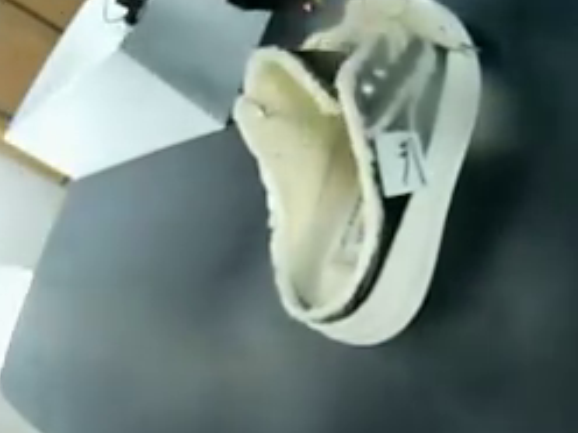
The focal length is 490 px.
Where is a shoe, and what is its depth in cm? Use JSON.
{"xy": [355, 119], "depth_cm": 22.9}
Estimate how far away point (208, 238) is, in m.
0.430
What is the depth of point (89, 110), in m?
0.516
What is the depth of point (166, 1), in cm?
42.3
